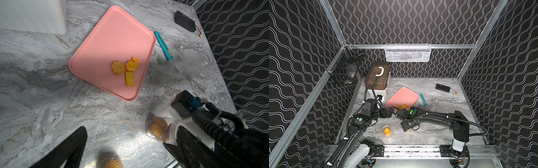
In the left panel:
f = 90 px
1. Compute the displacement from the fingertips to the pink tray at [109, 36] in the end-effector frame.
left 0.082 metres, up 0.065 metres and forward 0.298 metres
